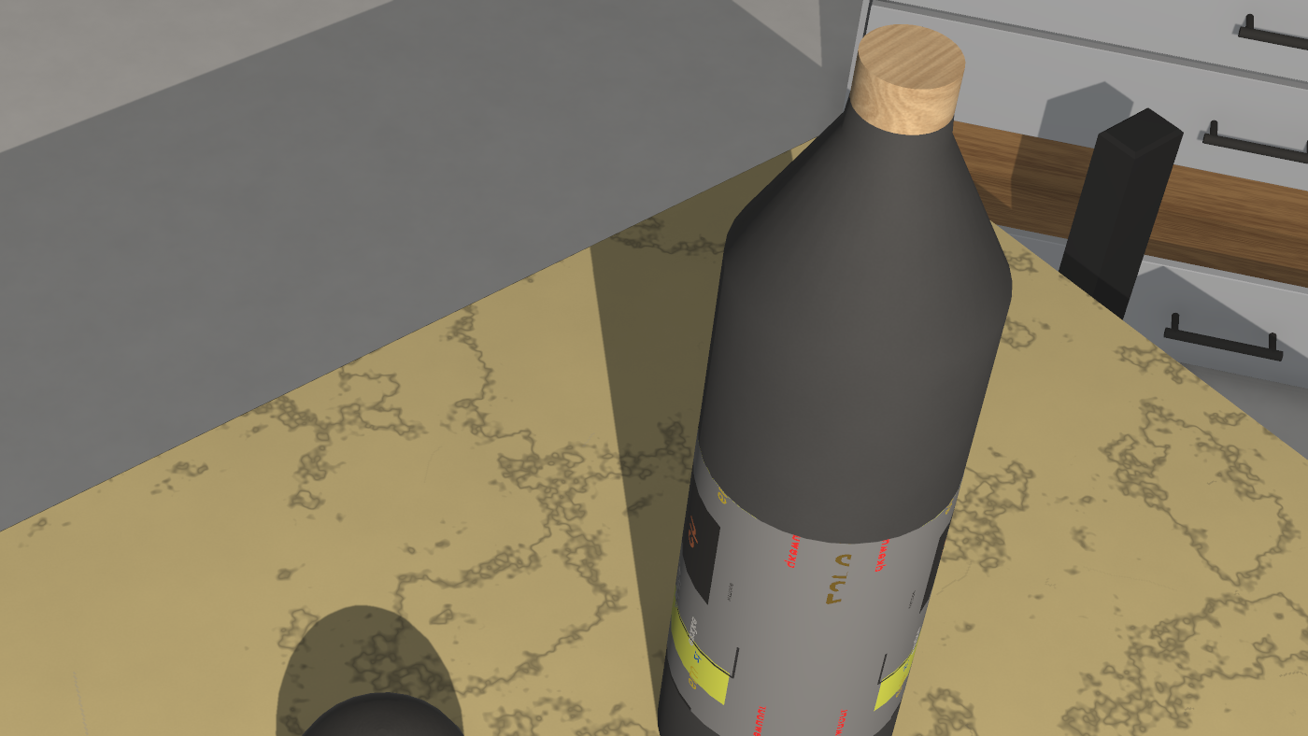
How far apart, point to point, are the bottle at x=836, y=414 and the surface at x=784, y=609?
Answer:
0.09 metres
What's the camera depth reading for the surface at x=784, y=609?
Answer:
0.71 metres
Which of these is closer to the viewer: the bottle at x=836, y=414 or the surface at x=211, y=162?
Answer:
the bottle at x=836, y=414
